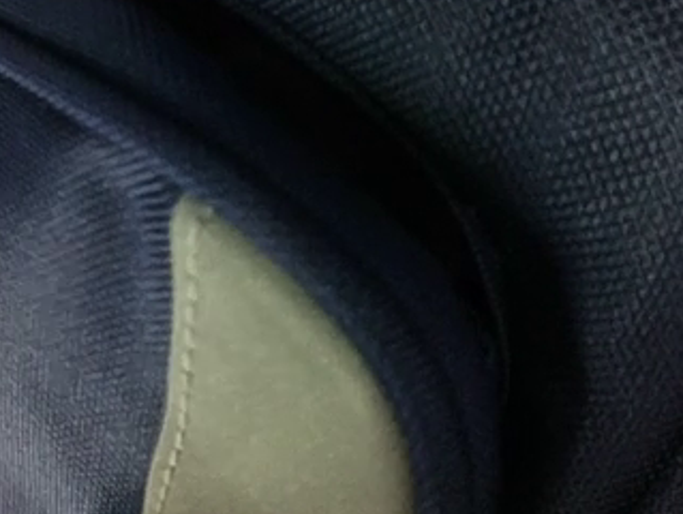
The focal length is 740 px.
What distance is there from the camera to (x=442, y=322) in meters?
0.08

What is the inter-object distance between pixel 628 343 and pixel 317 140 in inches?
1.66

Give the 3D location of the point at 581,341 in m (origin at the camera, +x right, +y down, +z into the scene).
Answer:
(0.027, 0.010, 0.079)

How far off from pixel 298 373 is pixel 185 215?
2.0cm

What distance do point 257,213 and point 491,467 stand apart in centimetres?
3.9

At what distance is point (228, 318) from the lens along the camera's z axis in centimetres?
7.7

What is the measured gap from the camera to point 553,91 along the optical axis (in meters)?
0.07

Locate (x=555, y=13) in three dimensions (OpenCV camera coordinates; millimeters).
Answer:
(22, -25, 72)

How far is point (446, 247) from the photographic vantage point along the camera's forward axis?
8.4cm

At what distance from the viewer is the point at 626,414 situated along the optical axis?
0.08 meters

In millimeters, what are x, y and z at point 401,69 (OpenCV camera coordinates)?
(7, -21, 82)

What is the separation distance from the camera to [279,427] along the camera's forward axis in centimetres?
7.7

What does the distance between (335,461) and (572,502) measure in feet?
0.10

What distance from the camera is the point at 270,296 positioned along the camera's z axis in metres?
0.07

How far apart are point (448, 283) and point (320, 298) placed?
17mm

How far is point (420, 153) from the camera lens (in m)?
0.09

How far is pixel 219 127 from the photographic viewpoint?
0.268 feet
